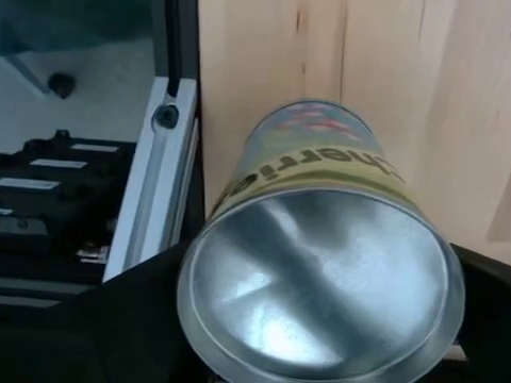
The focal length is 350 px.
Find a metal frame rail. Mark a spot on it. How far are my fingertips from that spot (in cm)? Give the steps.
Where the fingertips would meet: pixel (320, 252), depth: about 10.9 cm
Metal frame rail: pixel (155, 182), depth: about 13.9 cm
Ahead = object depth - fingertip depth = 13.9 - 10.9 = 3.0 cm
Right of the fingertips: about -6.3 cm
Down from the fingertips: about -2.3 cm
Total distance = sqrt(ahead^2 + right^2 + down^2) = sqrt(3.0^2 + (-6.3)^2 + (-2.3)^2) = 7.3 cm
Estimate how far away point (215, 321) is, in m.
0.09
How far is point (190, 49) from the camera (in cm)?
14.3
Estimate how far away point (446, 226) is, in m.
0.18
